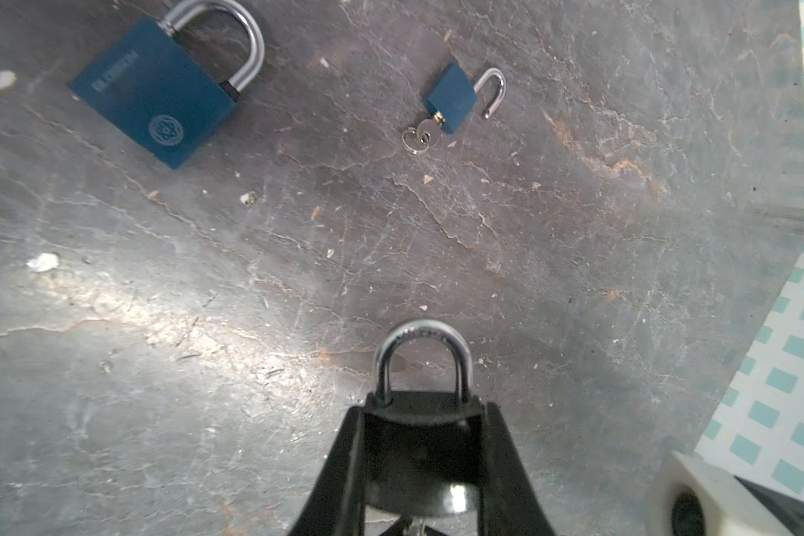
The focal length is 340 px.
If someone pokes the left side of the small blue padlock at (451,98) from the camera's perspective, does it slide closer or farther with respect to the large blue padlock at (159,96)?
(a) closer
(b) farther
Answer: b
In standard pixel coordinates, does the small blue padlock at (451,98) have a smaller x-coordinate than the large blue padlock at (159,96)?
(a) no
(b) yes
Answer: a
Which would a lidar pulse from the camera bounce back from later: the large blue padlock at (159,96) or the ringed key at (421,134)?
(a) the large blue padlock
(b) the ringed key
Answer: b
